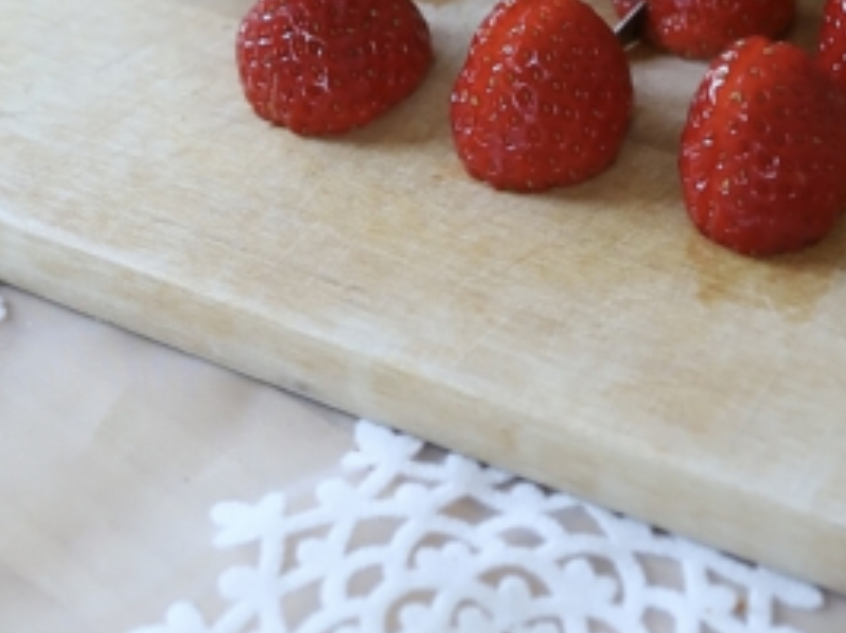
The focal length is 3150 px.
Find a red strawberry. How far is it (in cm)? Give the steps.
Pixel: (771, 151)
Edge pixels: (764, 256), (777, 42)
Size in the image = √((777 − 764)² + (256 − 42)²) = 214 px
Real size ≈ 3.4 cm
Depth = focal length × real size / size in the image = 3150 × 3.4 / 214 = 50.0 cm
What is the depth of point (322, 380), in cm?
50.1
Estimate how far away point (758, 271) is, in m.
0.51
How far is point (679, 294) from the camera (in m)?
0.50
